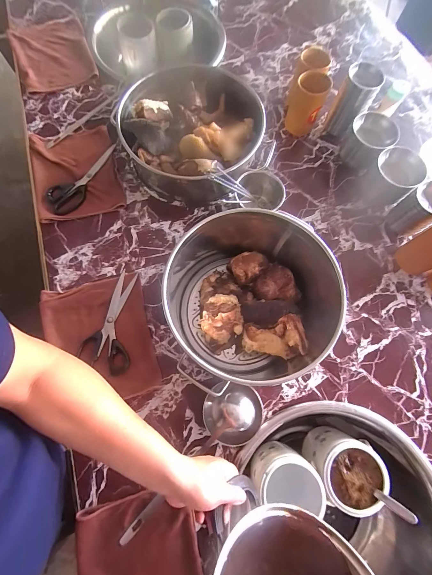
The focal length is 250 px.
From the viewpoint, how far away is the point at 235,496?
0.383 m

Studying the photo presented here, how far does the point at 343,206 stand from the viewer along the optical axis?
68.9 cm

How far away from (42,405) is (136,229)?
1.439 ft

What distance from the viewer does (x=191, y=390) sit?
1.773 feet

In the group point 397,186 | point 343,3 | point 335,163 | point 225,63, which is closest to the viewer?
point 397,186

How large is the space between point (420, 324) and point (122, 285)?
70.8 centimetres

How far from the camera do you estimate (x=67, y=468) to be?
0.496 metres

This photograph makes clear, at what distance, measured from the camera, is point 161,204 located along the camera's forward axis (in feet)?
2.191

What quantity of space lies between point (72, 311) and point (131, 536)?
449 mm

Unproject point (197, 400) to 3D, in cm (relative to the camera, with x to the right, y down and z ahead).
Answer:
(-3.9, 23.8, 53.2)

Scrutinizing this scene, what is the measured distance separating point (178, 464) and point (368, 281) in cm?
57.1

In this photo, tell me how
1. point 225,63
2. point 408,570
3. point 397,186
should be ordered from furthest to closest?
point 225,63
point 397,186
point 408,570

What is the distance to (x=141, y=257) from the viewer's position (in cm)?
61.9

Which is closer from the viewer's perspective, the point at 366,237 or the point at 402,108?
the point at 366,237

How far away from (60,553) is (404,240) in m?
1.763

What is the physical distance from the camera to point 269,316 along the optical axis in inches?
25.36

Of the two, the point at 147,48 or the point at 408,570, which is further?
the point at 147,48

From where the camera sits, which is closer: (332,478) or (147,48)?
(332,478)

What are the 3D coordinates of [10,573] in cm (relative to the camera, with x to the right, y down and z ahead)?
(-19.3, 27.0, 23.8)

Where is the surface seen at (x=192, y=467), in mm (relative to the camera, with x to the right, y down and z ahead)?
(-33, 257, 360)

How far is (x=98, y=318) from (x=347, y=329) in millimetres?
568

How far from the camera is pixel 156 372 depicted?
0.546m

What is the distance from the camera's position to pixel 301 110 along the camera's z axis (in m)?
0.700
